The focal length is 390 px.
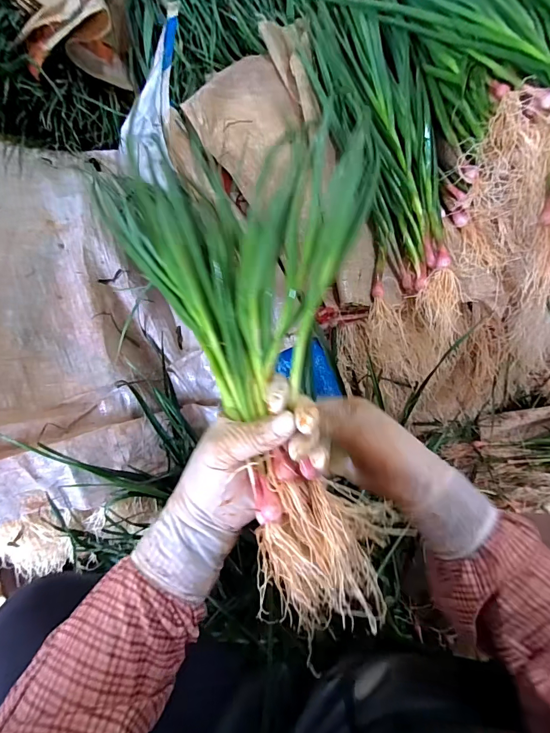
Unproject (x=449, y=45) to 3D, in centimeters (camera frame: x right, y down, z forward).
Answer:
(22.6, -41.6, 49.9)

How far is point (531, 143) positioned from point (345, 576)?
481 millimetres

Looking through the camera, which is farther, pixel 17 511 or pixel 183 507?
pixel 17 511

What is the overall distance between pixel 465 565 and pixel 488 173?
0.429m

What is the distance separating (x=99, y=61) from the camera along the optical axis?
2.299ft

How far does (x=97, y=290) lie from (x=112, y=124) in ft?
1.109

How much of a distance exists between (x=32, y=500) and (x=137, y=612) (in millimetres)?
261

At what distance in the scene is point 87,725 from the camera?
23.6 cm

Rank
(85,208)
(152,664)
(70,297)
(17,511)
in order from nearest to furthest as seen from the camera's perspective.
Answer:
(152,664) → (17,511) → (70,297) → (85,208)

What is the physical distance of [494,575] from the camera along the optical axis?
29.7 cm

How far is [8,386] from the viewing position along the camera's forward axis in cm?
44.0

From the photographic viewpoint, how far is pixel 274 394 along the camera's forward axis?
0.256 metres

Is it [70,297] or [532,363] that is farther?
[532,363]

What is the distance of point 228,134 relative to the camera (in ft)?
1.648

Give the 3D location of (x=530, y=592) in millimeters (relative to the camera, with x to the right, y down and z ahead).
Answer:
(197, 173, 296)

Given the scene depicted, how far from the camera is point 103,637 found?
0.258 m

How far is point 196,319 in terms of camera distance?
32.4 centimetres

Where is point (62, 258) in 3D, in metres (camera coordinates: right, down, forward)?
(-0.295, -0.150, 0.536)

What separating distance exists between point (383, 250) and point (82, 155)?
1.679 feet

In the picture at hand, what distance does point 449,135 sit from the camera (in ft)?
1.666

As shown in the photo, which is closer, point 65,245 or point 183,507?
point 183,507

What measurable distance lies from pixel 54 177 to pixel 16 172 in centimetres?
5.4

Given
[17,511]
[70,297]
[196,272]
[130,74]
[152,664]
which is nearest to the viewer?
[152,664]
